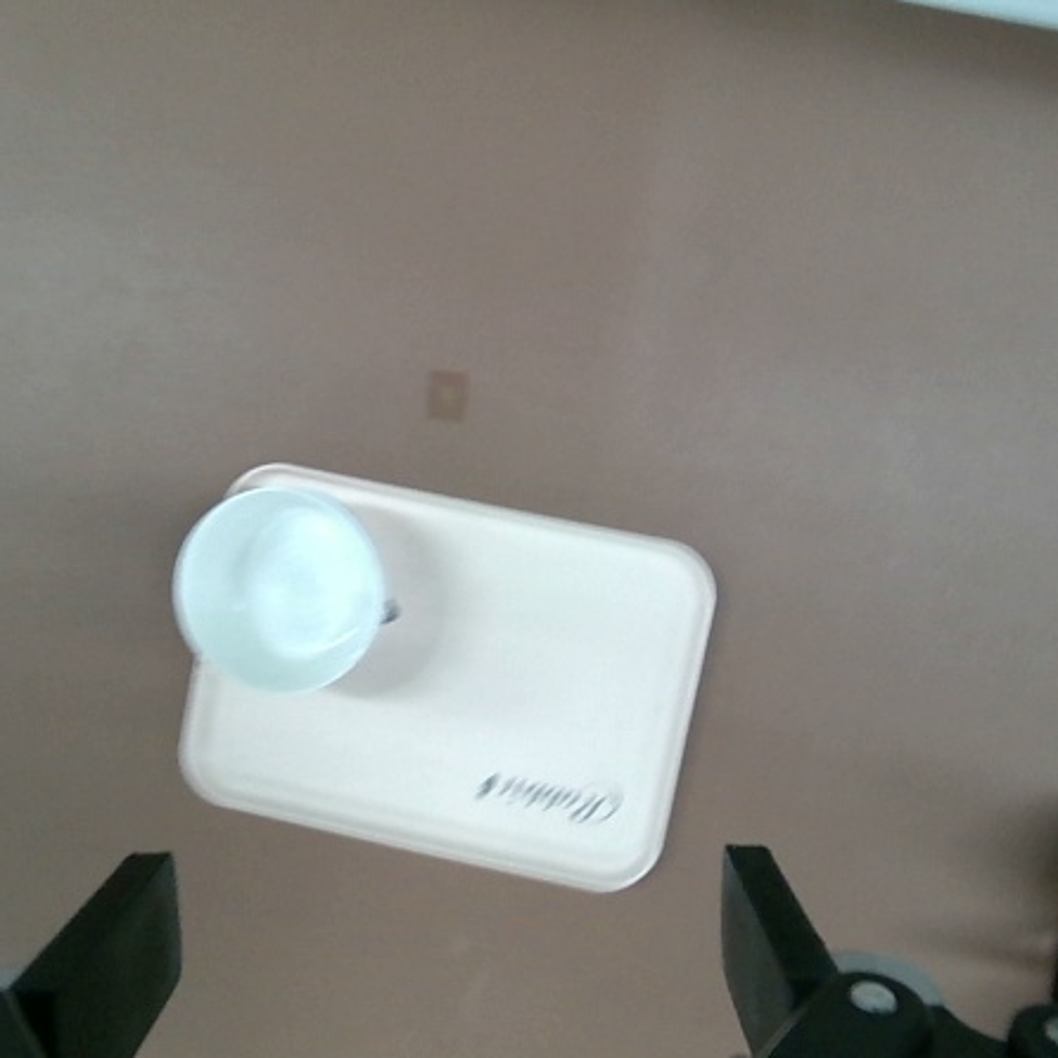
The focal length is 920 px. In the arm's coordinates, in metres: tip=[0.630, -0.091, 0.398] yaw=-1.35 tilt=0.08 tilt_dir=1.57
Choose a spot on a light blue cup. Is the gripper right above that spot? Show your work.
Light blue cup: pixel (281, 603)
Where the gripper would land: (548, 572)
Gap right in the image ≈ -0.162 m
Gap up in the image ≈ -0.016 m
Image right, in the arm's axes = (cos(yaw), sin(yaw)) = (cos(-1.35), sin(-1.35)) = (0.219, -0.976)
Image up, in the arm's axes = (-sin(yaw), cos(yaw)) = (0.976, 0.219)
Move = gap right × image right + gap up × image up = -0.162 × (0.219, -0.976) + (-0.016) × (0.976, 0.219) = (-0.051, 0.155) m
New position = tip + move = (0.630, -0.091) + (-0.051, 0.155) = (0.579, 0.064) m
Length of the move = √((-0.051)² + 0.155²) = 0.163 m
Lined up (within 0.02 m)? 0.163 ≥ 0.02, so no
